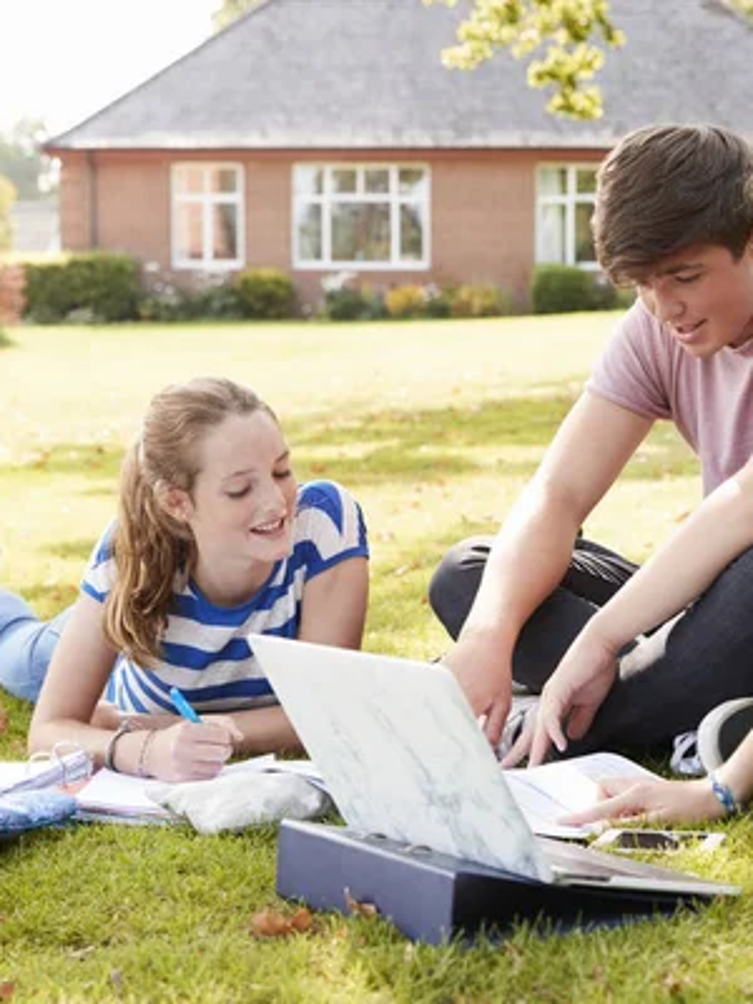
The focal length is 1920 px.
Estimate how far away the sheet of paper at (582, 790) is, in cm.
382.6
